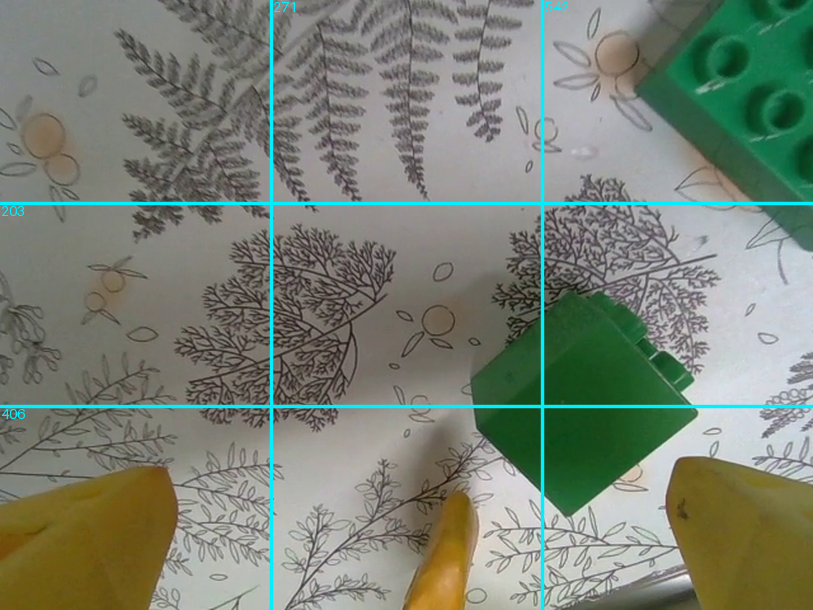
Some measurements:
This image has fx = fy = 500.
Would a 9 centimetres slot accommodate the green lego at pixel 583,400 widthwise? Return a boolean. true
